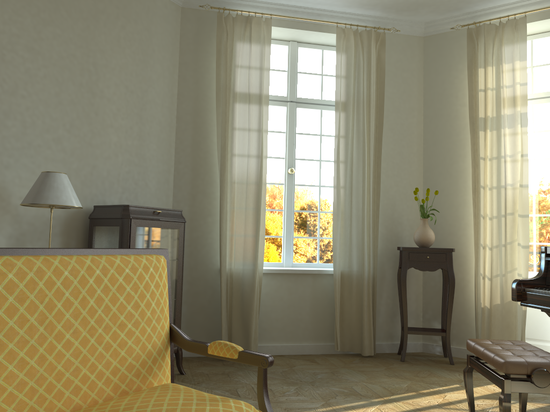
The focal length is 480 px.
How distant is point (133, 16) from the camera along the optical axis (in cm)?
433

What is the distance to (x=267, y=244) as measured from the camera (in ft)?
17.0

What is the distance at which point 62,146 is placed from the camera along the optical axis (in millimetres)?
3721

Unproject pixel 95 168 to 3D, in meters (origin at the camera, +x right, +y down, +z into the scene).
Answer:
(-1.50, -0.31, 3.97)

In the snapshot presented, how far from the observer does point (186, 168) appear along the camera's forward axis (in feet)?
15.6

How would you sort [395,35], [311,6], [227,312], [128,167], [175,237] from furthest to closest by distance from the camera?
[395,35] → [311,6] → [227,312] → [128,167] → [175,237]

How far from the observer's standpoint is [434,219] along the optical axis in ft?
16.9

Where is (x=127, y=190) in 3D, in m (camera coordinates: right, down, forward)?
(-1.31, -0.14, 4.24)

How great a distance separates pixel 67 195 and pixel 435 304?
12.5 ft

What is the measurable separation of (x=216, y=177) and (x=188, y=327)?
150 cm

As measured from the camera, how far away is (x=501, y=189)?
464cm

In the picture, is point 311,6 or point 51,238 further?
point 311,6

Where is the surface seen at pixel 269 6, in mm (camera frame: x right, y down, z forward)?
(-53, -2080, 4952)

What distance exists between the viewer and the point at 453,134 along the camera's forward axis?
511cm

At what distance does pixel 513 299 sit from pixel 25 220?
11.8ft

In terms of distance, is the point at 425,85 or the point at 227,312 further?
the point at 425,85

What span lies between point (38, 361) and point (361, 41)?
449cm

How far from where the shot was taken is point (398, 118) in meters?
5.24

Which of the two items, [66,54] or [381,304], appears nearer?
[66,54]

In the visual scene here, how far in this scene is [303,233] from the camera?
17.3 ft

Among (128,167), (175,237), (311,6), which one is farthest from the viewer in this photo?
(311,6)

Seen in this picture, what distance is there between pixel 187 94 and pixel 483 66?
3000 millimetres

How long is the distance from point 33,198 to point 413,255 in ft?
11.2
